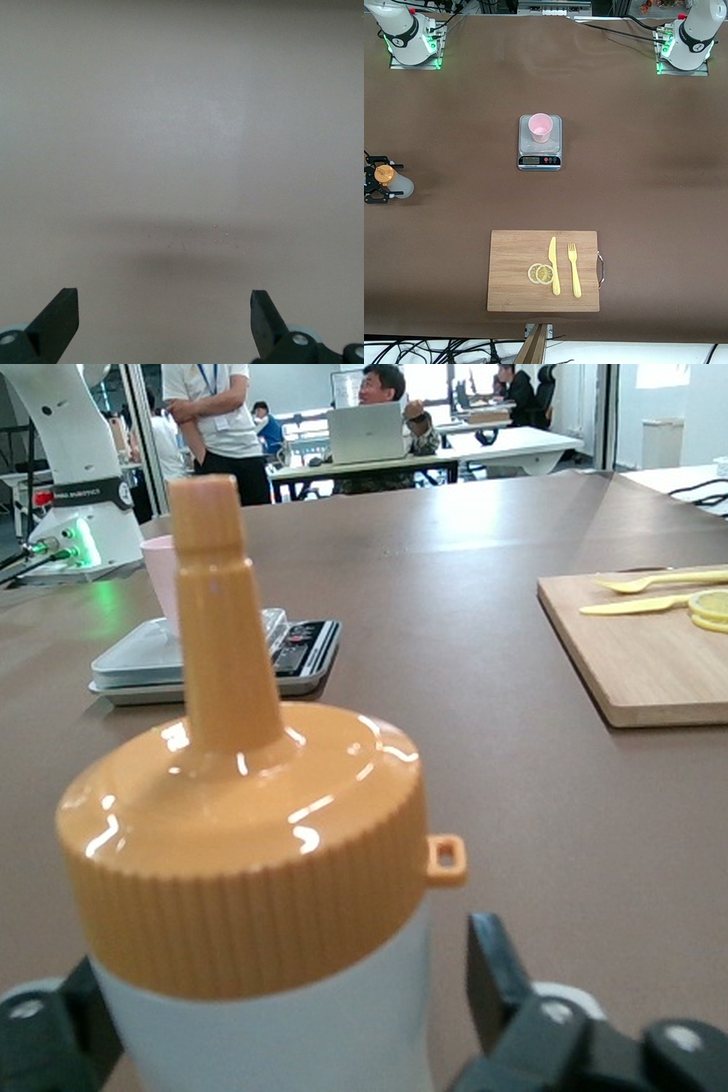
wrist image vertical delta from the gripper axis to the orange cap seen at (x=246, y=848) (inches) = up 2.0
